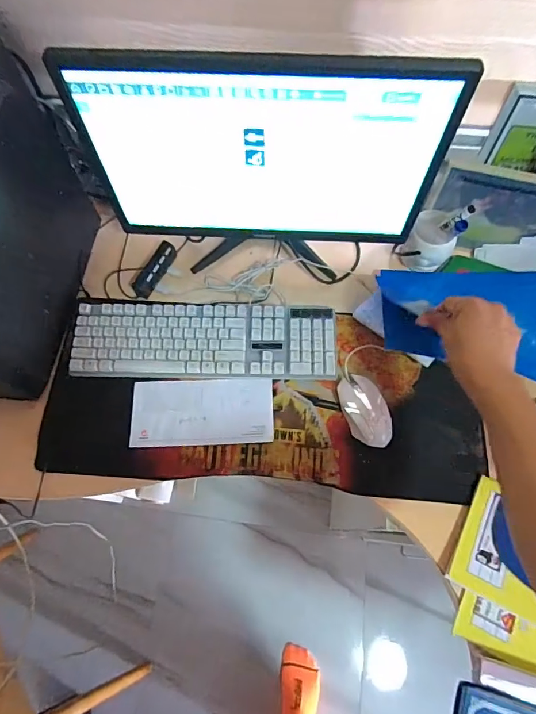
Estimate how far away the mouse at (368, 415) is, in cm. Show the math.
Edges: (350, 373), (381, 448)
True size ≈ 12.4 cm
Apparent size = sqrt((381 - 350)^2 + (448 - 373)^2) = 81 px
Focal length ≈ 420 px
Depth = focal length * true size / apparent size = 420 * 12.4 / 81 = 64.3 cm
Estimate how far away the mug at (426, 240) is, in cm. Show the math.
Edges: (429, 210), (429, 272)
True size ≈ 10.5 cm
Apparent size = 272 - 210 = 62 px
Depth = focal length * true size / apparent size = 420 * 10.5 / 62 = 71.1 cm
